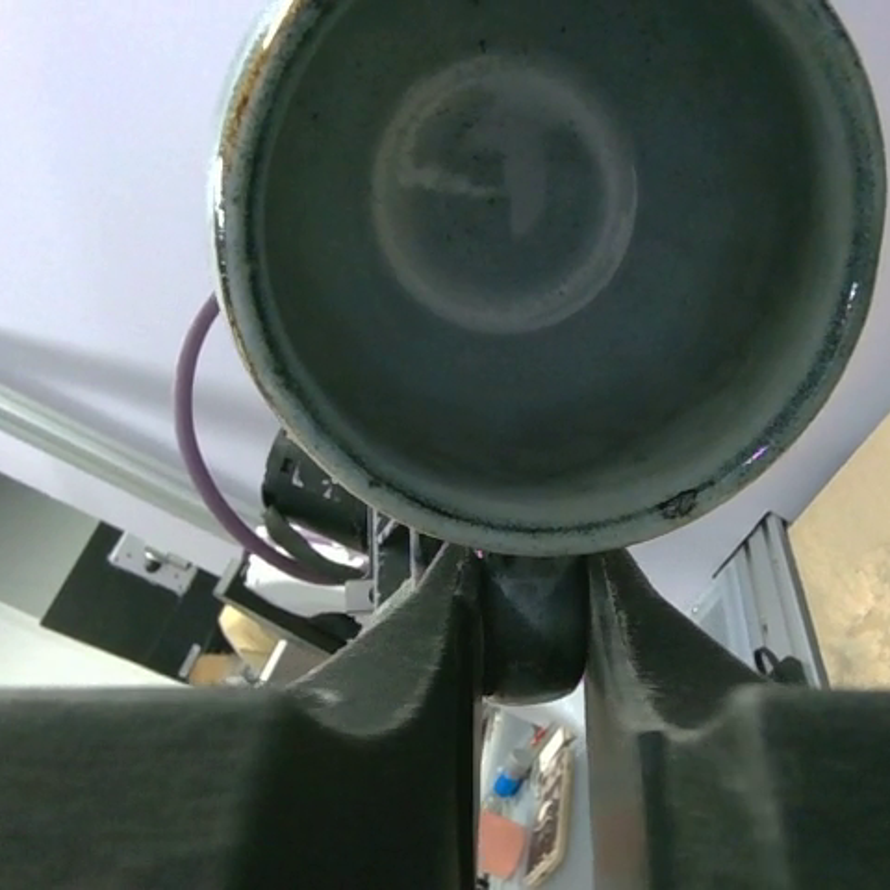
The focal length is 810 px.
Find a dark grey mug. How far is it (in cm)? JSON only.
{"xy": [549, 190], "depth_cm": 12.1}
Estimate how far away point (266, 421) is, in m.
0.805
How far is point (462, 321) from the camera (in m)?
0.124
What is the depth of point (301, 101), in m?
0.101
